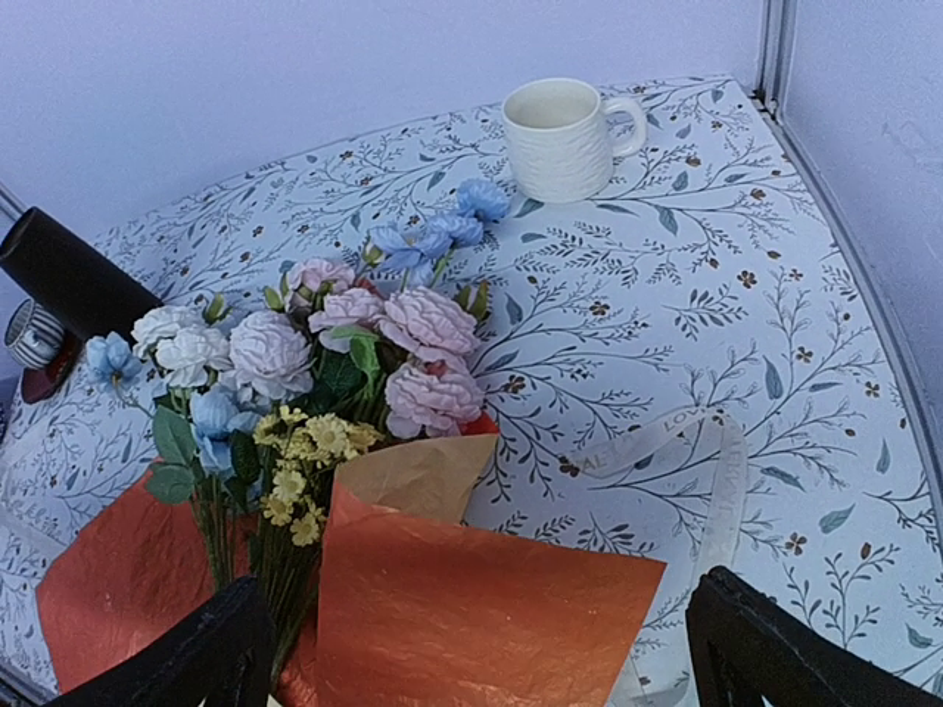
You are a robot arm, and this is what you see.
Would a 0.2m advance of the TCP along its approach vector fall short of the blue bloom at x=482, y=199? yes
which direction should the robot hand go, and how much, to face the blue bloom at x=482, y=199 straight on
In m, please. 0.008m right, 0.025m up
